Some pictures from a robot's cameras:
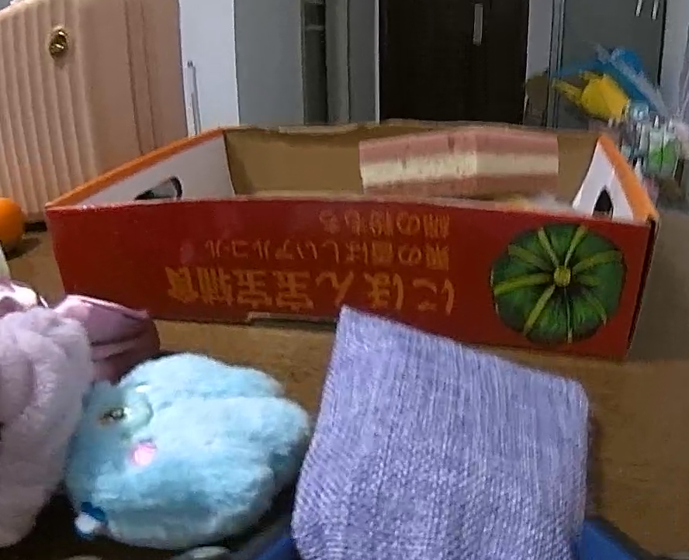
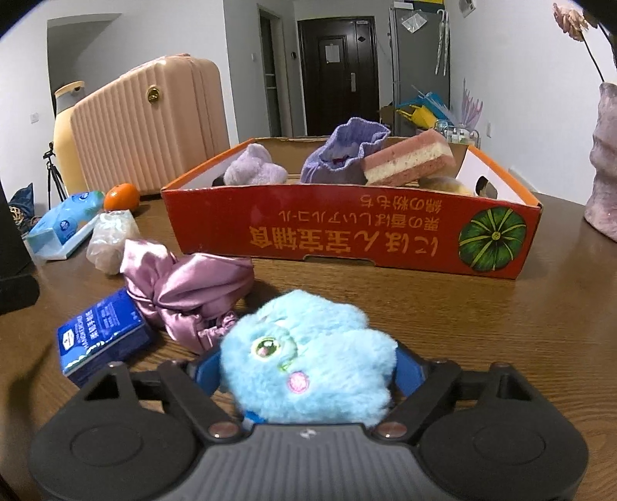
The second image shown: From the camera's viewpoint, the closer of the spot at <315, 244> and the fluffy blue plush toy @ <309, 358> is the fluffy blue plush toy @ <309, 358>.
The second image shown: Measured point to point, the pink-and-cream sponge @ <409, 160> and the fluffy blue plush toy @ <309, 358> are 17.6 centimeters apart.
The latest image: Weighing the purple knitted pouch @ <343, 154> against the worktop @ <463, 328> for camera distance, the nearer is the worktop.
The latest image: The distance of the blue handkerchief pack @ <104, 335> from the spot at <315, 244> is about 17.5 centimeters.
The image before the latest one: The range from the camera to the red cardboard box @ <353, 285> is 27.2 centimeters.
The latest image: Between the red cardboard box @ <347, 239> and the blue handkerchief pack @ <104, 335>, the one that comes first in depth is the blue handkerchief pack.
